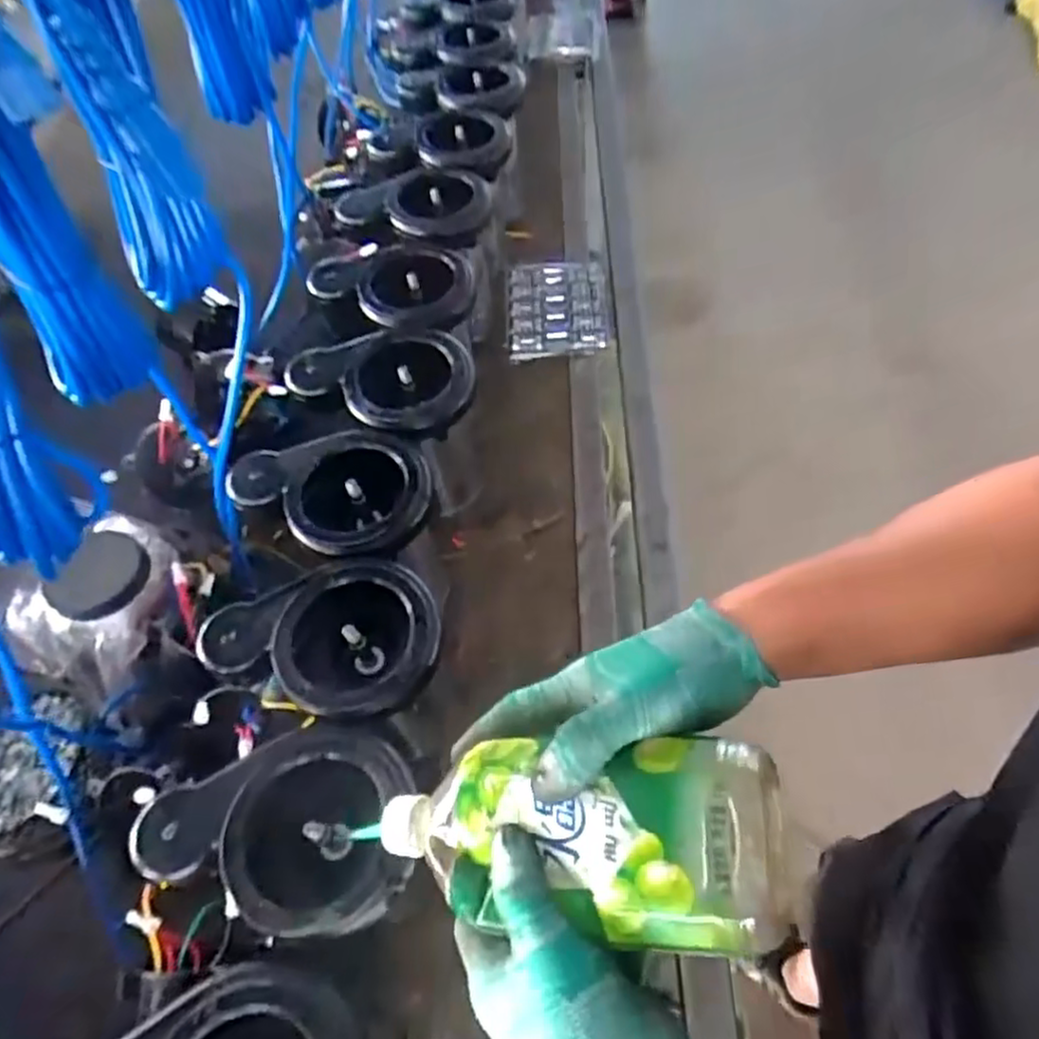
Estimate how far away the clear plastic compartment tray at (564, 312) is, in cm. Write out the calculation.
Endpoints: (506, 312), (609, 312)
Actual size ≈ 13.6 cm
Size in pixels = 609 - 506 = 103 px
Focal length ≈ 690 px
Distance = focal length × actual size / size in pixels = 690 × 13.6 / 103 = 91.1 cm
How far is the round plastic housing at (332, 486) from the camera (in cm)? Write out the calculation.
Endpoints: (235, 506), (432, 486)
Actual size ≈ 16.6 cm
Size in pixels = √((432 - 235)² + (506 - 486)²) = 198 px
Distance = focal length × actual size / size in pixels = 690 × 16.6 / 198 = 57.8 cm
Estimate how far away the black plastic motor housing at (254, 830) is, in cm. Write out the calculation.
Endpoints: (131, 861), (410, 862)
Actual size ≈ 17.8 cm
Size in pixels = √((410 - 131)² + (862 - 861)²) = 279 px
Distance = focal length × actual size / size in pixels = 690 × 17.8 / 279 = 44.0 cm
